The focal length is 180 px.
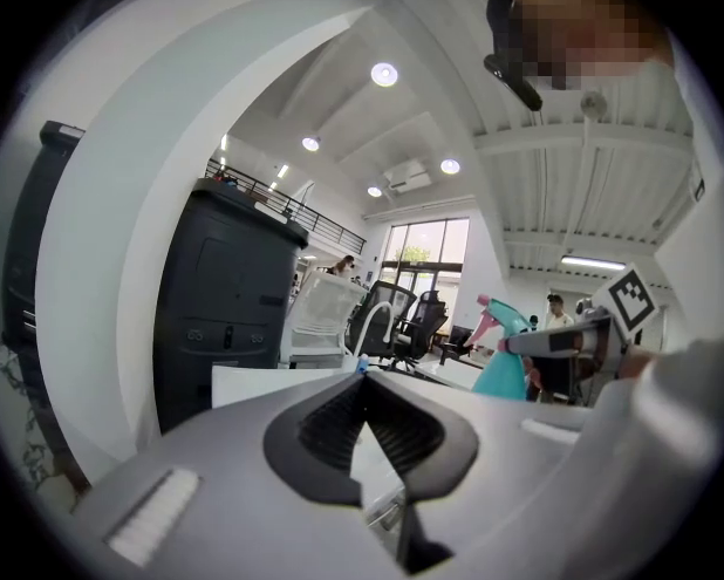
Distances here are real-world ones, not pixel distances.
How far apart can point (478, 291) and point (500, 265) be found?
1076 millimetres

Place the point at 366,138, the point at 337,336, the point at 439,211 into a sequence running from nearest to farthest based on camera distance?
the point at 337,336
the point at 366,138
the point at 439,211

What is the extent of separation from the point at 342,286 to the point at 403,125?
189.23 inches

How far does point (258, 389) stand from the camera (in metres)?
0.401

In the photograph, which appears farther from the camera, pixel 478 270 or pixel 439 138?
pixel 478 270

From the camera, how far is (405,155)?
14.097ft

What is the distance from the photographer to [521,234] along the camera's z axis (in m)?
2.295

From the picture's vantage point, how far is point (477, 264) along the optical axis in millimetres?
4439

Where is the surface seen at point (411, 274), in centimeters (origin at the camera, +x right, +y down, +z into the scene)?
(178.9, -54.6, 616.1)

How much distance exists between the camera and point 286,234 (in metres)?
0.658

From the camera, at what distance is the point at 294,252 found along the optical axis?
73.1 cm

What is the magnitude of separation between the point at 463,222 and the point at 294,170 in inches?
236.84

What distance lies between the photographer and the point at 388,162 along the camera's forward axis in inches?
187.11

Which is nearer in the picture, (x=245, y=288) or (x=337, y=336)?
(x=245, y=288)

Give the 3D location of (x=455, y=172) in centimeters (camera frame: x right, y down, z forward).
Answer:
(259.8, -326.1, 401.1)

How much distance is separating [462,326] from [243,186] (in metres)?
7.829

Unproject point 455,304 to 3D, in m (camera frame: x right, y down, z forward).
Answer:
(2.663, 0.410, 4.687)

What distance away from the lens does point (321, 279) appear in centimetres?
91.9

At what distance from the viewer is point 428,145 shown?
373.0 cm

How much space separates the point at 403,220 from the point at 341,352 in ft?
21.360

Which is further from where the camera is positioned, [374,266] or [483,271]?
[374,266]

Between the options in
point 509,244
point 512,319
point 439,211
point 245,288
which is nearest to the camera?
point 512,319

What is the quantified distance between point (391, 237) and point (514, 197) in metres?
5.450
